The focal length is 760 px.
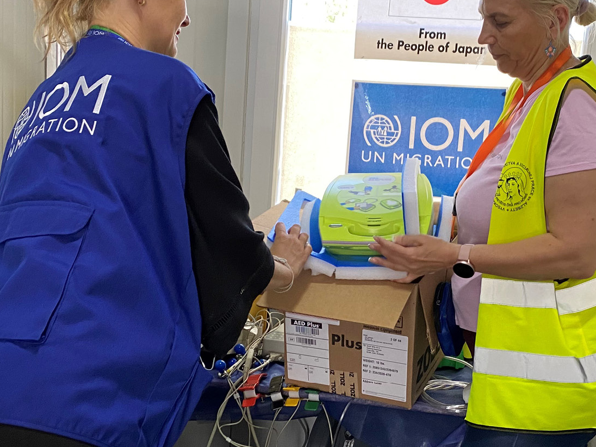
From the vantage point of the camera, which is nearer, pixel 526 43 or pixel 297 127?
pixel 526 43

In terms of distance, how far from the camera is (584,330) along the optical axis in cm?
138

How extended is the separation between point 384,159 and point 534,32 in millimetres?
822

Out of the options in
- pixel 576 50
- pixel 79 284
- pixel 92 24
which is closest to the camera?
pixel 79 284

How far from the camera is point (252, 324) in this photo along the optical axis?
192 centimetres

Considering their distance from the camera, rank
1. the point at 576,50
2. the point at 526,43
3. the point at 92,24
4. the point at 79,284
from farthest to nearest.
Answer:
the point at 576,50 → the point at 526,43 → the point at 92,24 → the point at 79,284

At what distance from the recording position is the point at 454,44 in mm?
2228

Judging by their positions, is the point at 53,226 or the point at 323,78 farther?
the point at 323,78

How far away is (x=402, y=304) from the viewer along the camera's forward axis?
1475 mm

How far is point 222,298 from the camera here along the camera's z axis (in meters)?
1.10

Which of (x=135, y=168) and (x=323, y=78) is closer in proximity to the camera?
(x=135, y=168)

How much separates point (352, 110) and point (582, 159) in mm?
1075

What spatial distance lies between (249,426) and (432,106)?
1.07 meters

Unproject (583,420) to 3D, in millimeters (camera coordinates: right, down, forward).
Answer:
(520, 360, 1384)

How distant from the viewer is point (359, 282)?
1529 mm

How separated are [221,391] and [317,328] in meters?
0.30

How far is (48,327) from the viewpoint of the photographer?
937 millimetres

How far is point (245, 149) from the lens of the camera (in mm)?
2375

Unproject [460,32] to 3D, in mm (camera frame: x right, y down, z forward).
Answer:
(463, -542, 2222)

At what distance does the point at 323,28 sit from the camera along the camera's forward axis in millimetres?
2307

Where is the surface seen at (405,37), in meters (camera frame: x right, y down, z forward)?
(0.31, -0.54, 2.25)

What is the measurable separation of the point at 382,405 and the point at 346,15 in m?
1.21

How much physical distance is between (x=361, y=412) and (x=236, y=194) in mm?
770
